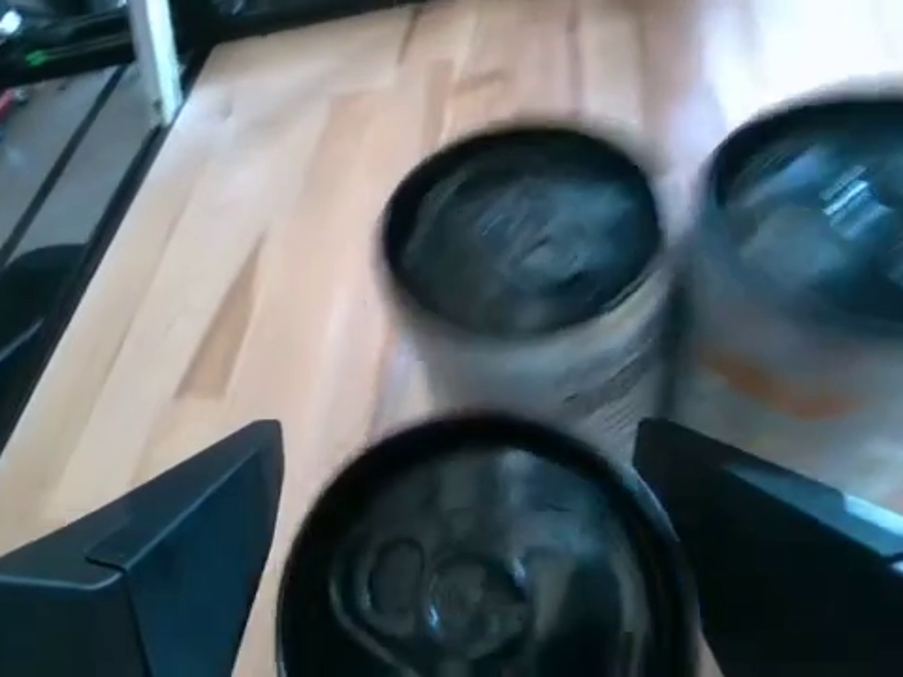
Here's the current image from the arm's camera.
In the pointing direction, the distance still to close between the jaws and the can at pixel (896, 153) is 2.0 centimetres.
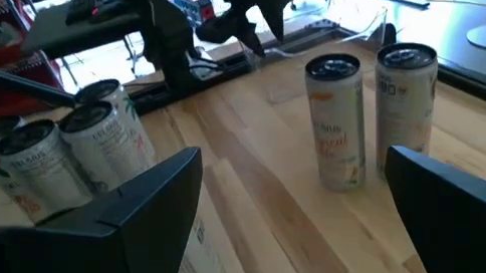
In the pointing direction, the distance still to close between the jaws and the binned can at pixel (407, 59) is 21.1 centimetres.
